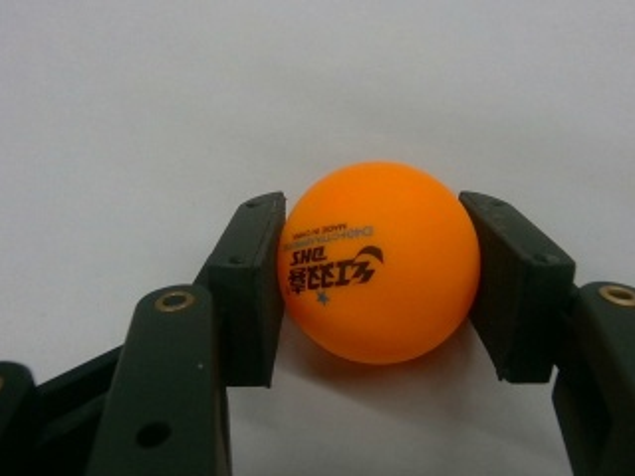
From the image, the width of the orange ball at pixel (380,256) is estimated at 1.3 in.
Seen from the camera, the orange ball at pixel (380,256) lies at a depth of 2.5 in.
